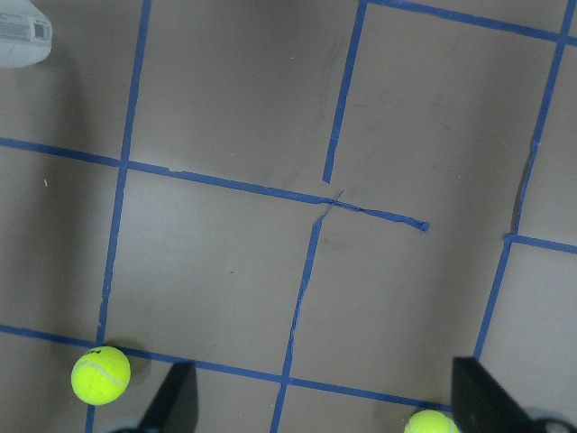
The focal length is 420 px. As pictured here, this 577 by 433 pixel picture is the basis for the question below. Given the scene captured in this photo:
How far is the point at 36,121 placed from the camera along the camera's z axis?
0.496m

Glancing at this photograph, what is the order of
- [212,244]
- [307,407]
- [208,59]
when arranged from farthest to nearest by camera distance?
[307,407], [212,244], [208,59]

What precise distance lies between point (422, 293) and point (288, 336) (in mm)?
179

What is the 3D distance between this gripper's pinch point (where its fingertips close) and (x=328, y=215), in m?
0.359

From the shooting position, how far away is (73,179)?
0.506 meters

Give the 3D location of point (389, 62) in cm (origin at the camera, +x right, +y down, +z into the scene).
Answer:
(11.6, -18.0, 48.5)

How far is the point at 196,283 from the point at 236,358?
11.1cm

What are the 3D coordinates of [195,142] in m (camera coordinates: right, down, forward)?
(-0.112, -0.091, 0.499)

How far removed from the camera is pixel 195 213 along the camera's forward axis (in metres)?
0.512

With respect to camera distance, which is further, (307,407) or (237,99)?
(307,407)

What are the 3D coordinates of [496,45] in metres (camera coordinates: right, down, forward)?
(0.238, -0.199, 0.481)

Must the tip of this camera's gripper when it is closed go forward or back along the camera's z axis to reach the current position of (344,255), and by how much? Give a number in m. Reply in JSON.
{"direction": "forward", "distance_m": 0.360}

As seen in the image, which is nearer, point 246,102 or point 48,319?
point 246,102

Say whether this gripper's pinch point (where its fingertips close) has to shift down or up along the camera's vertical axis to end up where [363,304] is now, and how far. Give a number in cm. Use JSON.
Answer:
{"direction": "down", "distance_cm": 5.2}

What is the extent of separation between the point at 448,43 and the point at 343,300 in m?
0.330

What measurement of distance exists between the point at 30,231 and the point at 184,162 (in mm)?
212

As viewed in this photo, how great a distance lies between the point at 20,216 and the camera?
0.513 m

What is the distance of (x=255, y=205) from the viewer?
20.10 inches

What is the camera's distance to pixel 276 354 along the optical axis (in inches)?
21.26

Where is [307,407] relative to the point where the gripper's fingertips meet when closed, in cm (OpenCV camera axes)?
(1.2, 19.2, 39.1)

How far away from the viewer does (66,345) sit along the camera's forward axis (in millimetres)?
539

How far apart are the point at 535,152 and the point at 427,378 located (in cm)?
31.2

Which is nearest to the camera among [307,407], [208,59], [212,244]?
[208,59]

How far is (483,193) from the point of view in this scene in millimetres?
508

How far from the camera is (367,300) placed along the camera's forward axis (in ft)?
1.736

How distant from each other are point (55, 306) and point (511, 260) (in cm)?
57.8

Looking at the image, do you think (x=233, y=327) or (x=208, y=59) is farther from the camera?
(x=233, y=327)
